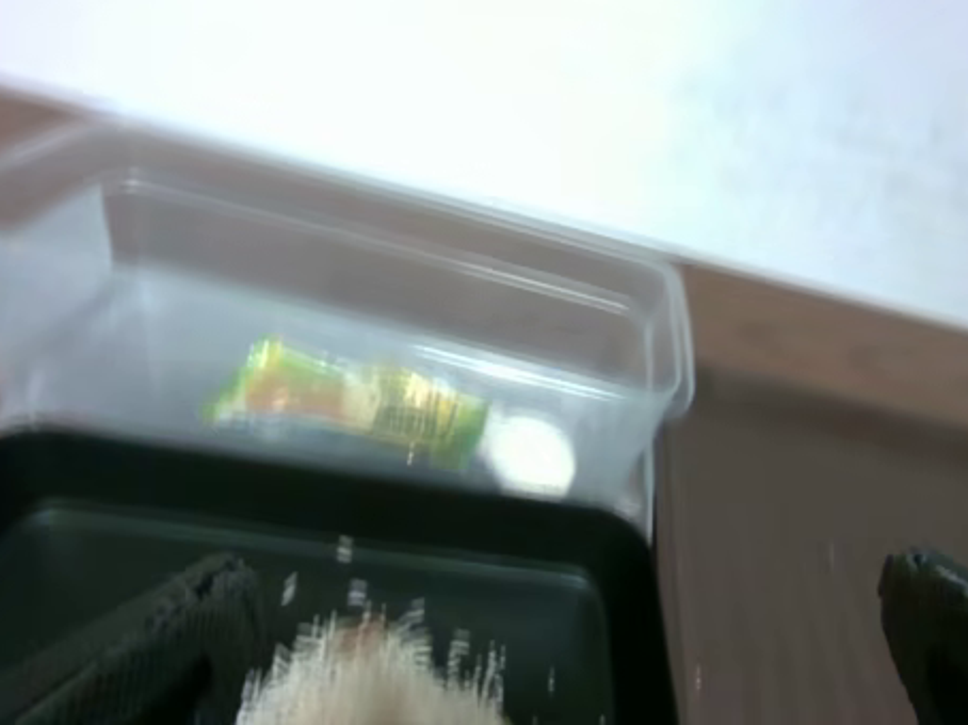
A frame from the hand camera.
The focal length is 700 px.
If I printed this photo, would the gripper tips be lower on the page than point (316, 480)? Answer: Yes
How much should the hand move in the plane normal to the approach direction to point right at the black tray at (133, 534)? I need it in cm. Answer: Left 18.0 centimetres; down 12.5 centimetres
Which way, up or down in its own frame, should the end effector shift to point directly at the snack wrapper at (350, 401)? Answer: Down
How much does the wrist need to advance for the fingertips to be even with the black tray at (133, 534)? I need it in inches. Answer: Approximately 5.9 inches
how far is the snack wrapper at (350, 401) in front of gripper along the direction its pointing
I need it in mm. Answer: Approximately 224 millimetres
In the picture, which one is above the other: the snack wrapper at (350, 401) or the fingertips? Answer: The snack wrapper at (350, 401)
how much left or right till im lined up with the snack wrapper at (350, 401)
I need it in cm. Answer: Left 10.7 centimetres
